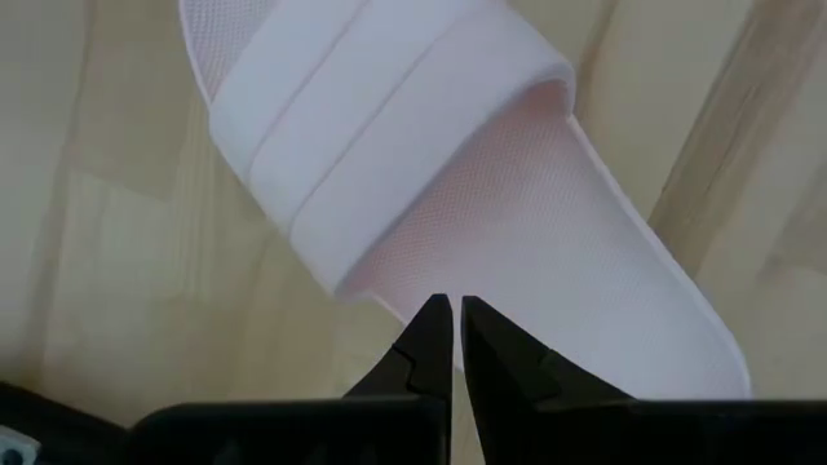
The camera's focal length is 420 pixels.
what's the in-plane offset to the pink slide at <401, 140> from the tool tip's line I'd say 1.4 centimetres to the left and 4.2 centimetres up.
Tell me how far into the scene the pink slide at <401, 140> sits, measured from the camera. 10.6 centimetres, roughly.
